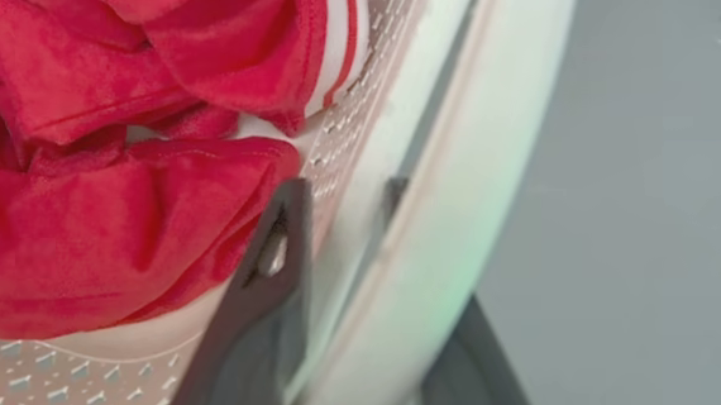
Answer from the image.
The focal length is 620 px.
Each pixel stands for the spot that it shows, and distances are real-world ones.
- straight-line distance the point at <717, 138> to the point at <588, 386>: 4.7 inches
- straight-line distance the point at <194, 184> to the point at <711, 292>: 8.5 inches
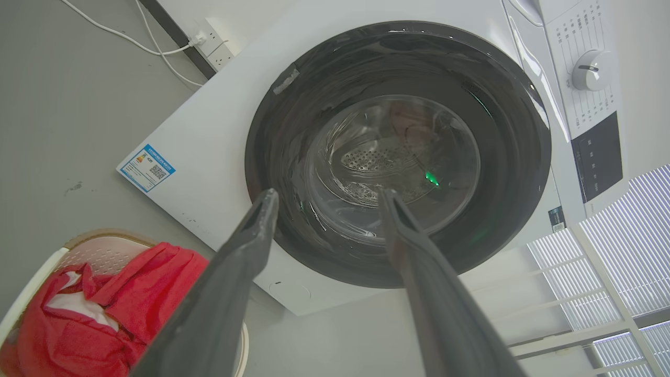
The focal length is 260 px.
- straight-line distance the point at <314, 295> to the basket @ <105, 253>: 18.5 inches
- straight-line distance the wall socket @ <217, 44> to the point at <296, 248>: 32.8 inches
